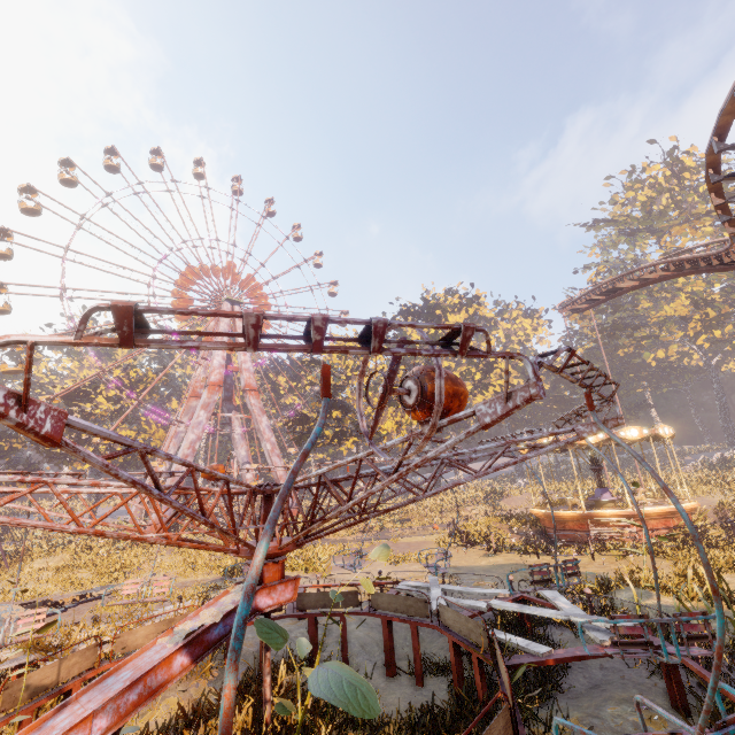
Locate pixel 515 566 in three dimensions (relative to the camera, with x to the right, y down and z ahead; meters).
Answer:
(5.77, 7.79, 14.37)

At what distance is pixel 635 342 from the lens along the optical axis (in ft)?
191

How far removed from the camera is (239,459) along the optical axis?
47.2 meters

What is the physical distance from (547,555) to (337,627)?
32.0ft

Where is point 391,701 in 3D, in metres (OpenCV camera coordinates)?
(0.44, 6.20, 6.83)

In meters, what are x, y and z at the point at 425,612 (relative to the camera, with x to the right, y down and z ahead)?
(1.13, 4.80, 7.19)

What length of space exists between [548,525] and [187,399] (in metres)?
36.3

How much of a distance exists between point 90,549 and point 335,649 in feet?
86.2

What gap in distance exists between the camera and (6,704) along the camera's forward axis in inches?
199

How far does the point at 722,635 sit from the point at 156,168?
196 feet

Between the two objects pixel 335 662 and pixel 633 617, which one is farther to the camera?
pixel 633 617

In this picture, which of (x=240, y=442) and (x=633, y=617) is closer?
(x=633, y=617)

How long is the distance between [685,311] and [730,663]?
1946 inches

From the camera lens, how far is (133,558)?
22.1 m

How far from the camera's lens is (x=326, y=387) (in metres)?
1.76

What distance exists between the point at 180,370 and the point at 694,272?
78.4 metres

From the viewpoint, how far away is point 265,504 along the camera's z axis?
582 centimetres

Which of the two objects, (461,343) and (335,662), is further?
(335,662)

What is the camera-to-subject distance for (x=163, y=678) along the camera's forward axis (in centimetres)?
410

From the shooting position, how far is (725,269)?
14.4 m

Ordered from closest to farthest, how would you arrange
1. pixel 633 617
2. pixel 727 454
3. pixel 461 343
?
pixel 461 343
pixel 633 617
pixel 727 454

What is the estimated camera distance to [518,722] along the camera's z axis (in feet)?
13.2

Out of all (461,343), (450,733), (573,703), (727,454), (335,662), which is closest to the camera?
(461,343)
